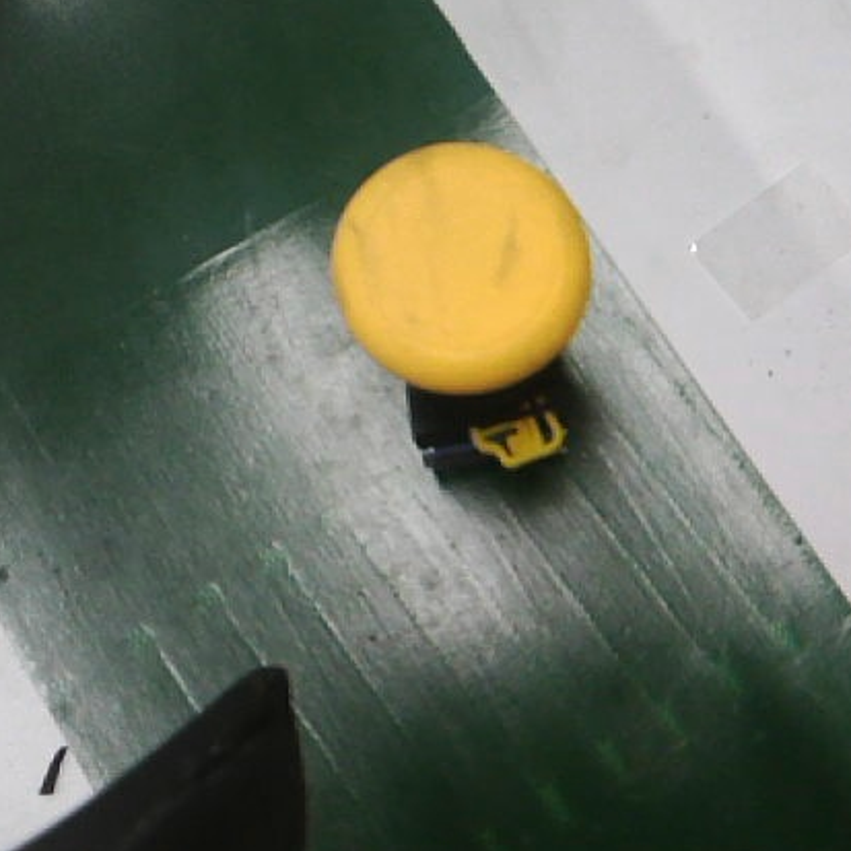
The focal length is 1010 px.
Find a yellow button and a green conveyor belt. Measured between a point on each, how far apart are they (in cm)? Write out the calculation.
Yellow button: at (458, 244), depth ~ 15.0 cm
Green conveyor belt: at (588, 676), depth ~ 20.7 cm
Offset in the image plane ~ 7.9 cm
Depth offset = 20.7 - 15.0 = 5.7 cm
Straight-line distance = sqrt(offset in the image plane**2 + depth offset**2) = sqrt(7.9**2 + 5.7**2) = 9.7 cm
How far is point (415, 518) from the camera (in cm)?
21.3
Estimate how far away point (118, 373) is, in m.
0.217
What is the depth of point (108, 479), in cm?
21.2
